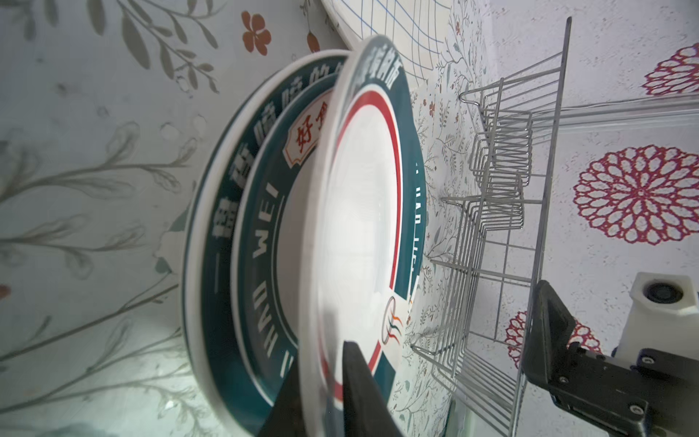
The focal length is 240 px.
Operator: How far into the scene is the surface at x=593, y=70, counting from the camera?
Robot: 50.4 cm.
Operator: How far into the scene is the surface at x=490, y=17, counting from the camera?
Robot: 45.8 cm.
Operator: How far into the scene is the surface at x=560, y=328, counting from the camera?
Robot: 21.9 cm.
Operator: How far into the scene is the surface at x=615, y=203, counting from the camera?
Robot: 54.5 cm.
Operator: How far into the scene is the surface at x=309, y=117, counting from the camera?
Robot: 9.7 cm.
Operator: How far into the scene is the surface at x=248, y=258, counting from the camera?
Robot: 8.4 cm.
